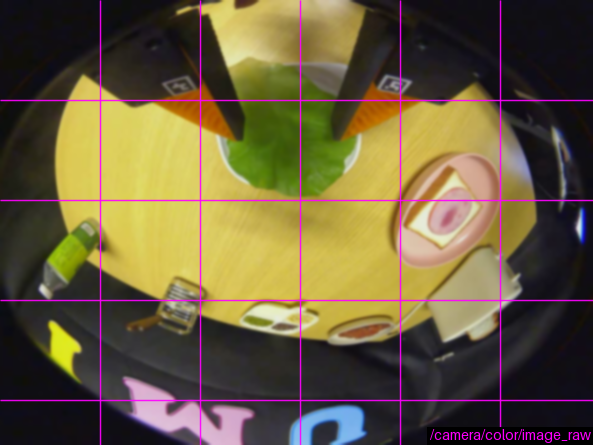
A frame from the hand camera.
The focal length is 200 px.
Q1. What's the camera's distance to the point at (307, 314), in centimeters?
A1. 40.7

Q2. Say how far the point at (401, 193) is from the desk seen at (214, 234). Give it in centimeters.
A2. 26.5

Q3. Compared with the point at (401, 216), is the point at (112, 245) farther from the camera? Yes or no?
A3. Yes.

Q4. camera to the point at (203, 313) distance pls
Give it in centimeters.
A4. 43.9

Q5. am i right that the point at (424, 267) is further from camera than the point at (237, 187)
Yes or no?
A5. Yes.

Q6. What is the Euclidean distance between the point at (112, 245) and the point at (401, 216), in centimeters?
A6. 50.9

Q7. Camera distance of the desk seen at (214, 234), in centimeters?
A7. 27.0

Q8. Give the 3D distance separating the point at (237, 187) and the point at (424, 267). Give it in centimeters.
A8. 31.4

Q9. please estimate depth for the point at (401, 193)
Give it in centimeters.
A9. 24.2

